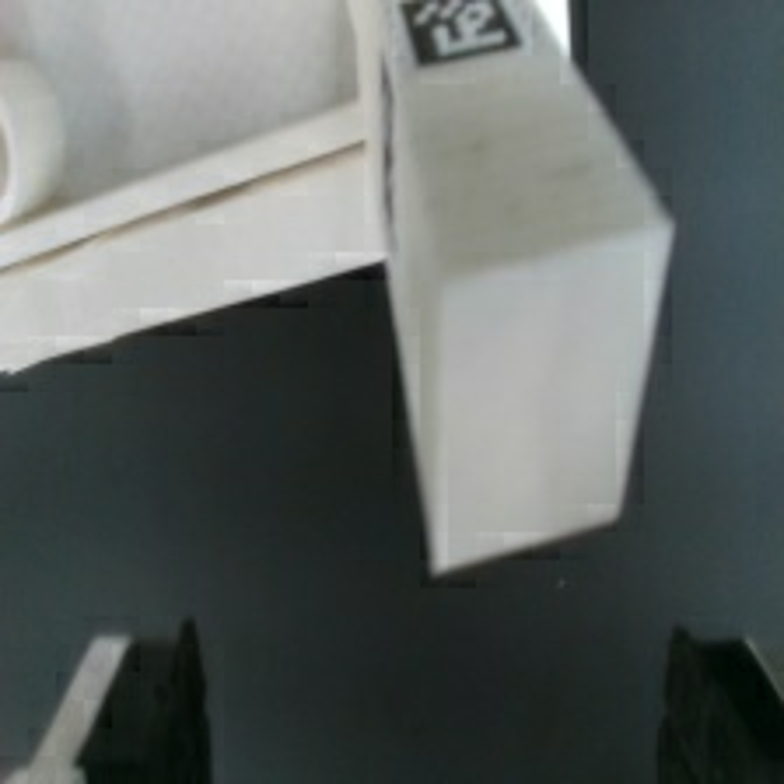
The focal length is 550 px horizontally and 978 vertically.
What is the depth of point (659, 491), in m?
0.224
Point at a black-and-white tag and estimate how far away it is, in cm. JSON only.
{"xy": [460, 33], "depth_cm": 10.6}
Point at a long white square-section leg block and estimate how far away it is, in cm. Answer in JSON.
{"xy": [530, 246], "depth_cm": 7.2}
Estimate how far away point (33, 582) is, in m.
0.289
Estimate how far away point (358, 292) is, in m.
0.226
